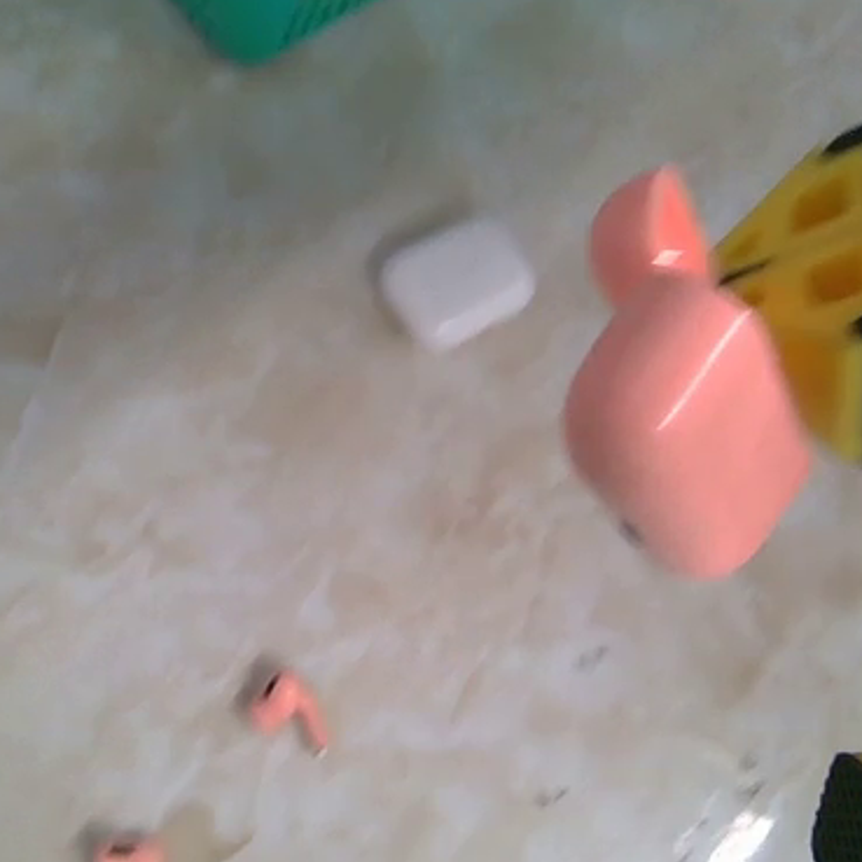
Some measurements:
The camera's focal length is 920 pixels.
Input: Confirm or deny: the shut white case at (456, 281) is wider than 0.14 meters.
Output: no
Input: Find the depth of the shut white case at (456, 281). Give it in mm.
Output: 360 millimeters
